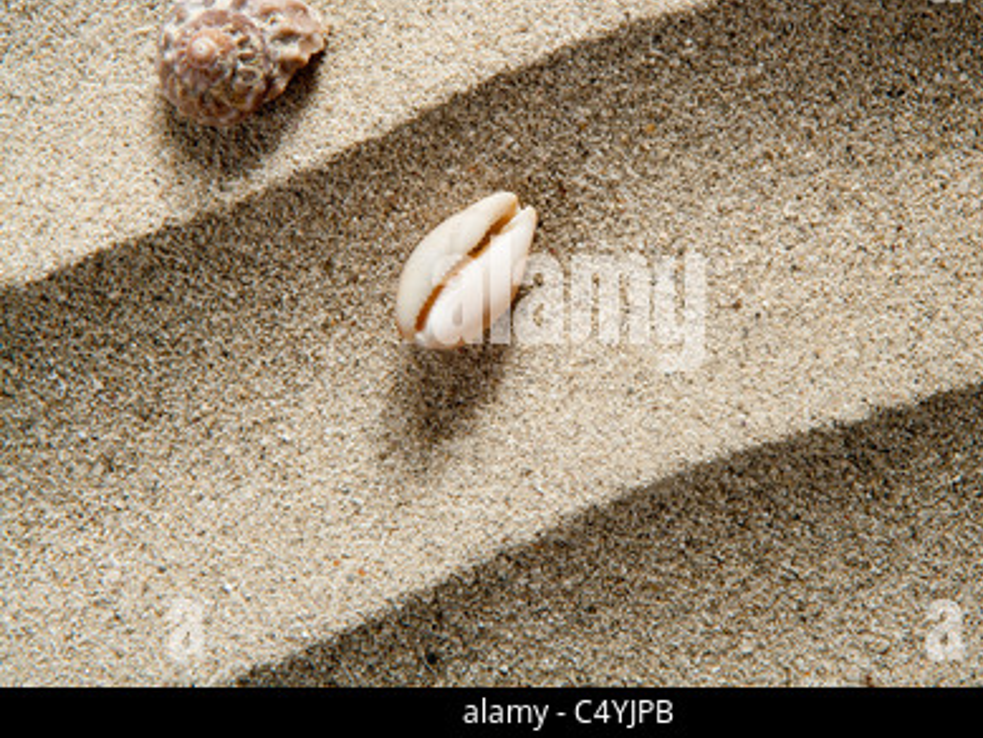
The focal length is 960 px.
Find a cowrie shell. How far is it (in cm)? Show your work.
Location: (466, 274)
Edge pixels: (410, 339), (519, 203)
Apparent size = √((519 - 410)² + (339 - 203)²) = 174 px
Actual size ≈ 2.1 cm
Distance = focal length · actual size / apparent size = 960 · 2.1 / 174 = 11.6 cm
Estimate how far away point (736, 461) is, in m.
0.119
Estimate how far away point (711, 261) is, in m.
0.121
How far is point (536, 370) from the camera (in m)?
0.122
